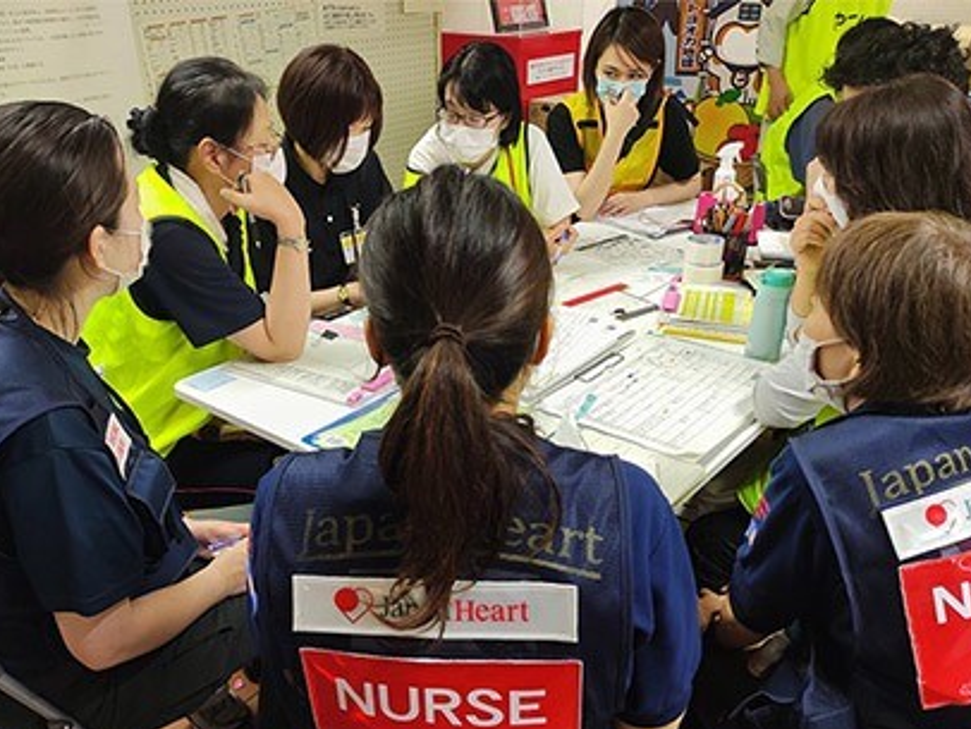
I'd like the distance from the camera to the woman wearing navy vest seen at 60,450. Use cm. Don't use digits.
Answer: one hundred thirteen centimetres
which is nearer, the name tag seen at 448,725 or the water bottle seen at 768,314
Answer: the name tag
